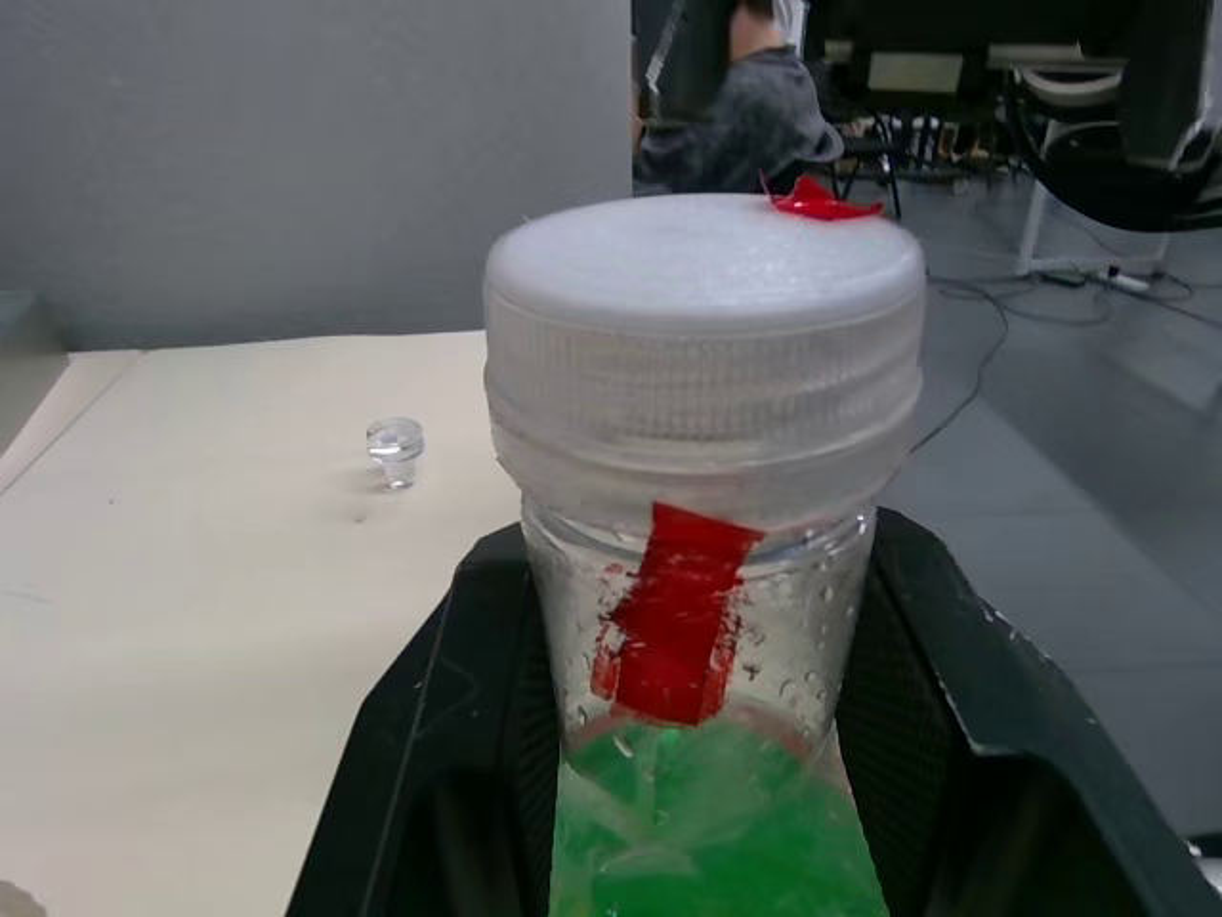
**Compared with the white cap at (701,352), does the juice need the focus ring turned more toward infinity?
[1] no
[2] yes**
[2]

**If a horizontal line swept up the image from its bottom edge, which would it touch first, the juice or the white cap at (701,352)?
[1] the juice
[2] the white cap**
[1]

